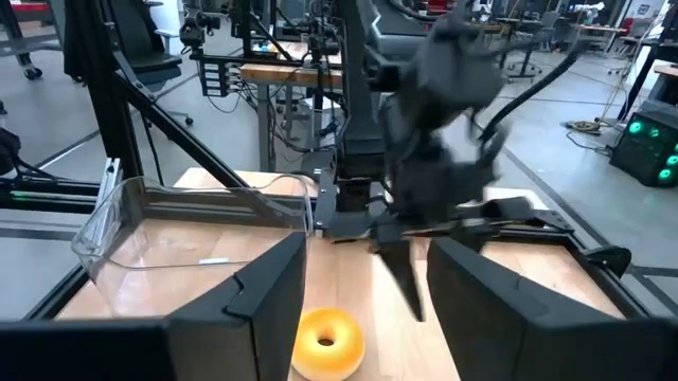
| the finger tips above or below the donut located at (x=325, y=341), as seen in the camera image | above |
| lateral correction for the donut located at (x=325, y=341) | left |
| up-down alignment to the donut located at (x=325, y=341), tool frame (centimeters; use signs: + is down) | +24 |
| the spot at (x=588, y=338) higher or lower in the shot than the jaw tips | lower |
